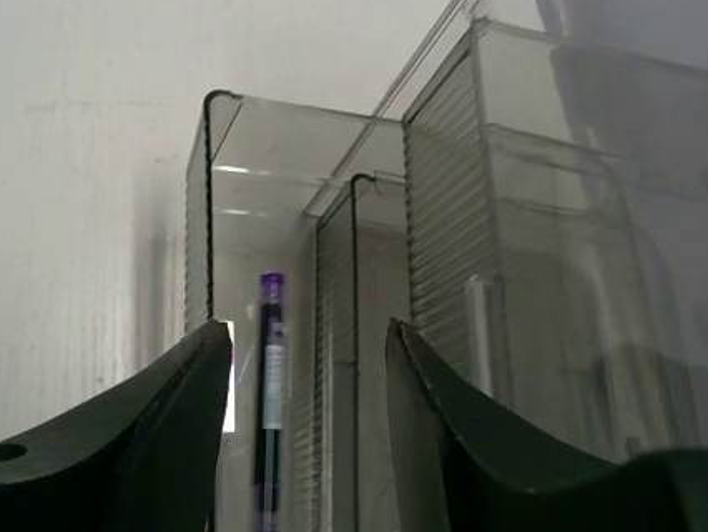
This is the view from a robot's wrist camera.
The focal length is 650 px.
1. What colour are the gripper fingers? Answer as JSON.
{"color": "black"}
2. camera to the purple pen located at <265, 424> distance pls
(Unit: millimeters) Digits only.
285
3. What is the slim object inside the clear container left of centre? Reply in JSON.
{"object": "pen"}
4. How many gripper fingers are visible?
Two fingers
